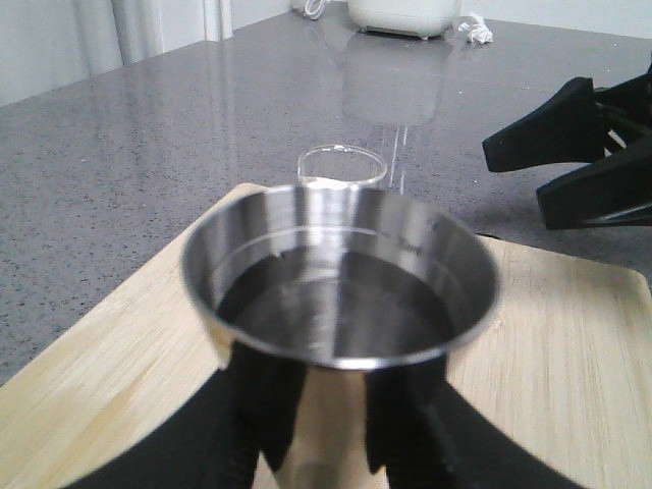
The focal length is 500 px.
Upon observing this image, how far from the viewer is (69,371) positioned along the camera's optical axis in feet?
0.71

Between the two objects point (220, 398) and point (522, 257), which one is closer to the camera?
point (220, 398)

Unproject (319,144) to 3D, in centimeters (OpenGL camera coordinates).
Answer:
(-0.7, 8.0, -49.9)

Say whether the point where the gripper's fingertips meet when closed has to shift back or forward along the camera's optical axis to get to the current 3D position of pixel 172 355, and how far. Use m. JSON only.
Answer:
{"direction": "forward", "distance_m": 0.114}

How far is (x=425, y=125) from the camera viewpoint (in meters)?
0.56

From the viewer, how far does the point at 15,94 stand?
548mm

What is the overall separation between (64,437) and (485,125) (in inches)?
20.17

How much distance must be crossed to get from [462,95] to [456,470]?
26.06 inches

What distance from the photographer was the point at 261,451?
0.09 m

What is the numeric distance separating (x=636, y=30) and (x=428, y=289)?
1309 millimetres

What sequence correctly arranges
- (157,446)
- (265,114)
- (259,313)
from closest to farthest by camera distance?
(157,446)
(259,313)
(265,114)

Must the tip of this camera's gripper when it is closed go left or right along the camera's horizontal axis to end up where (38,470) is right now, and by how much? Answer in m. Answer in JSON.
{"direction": "left", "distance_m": 0.102}

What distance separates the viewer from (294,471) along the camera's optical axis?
0.280 feet

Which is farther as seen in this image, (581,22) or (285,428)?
(581,22)

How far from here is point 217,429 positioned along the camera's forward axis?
0.07 m

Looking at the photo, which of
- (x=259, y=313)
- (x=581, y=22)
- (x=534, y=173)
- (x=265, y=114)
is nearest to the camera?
(x=259, y=313)

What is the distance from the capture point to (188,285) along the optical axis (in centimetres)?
6.9

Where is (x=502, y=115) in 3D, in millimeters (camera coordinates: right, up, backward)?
(213, 131, -611)

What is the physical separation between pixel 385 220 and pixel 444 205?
323 mm

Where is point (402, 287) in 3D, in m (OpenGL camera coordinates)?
(0.015, -0.012, -0.096)

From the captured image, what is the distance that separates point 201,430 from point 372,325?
3.8 cm

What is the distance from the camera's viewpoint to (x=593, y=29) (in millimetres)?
1150

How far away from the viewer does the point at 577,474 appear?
19.4cm

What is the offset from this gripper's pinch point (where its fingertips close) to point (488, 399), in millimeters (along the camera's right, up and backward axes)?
(71, -44, -105)

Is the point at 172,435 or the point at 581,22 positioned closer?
the point at 172,435

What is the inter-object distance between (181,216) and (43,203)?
0.10 m

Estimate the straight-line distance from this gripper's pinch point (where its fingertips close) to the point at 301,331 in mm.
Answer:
21
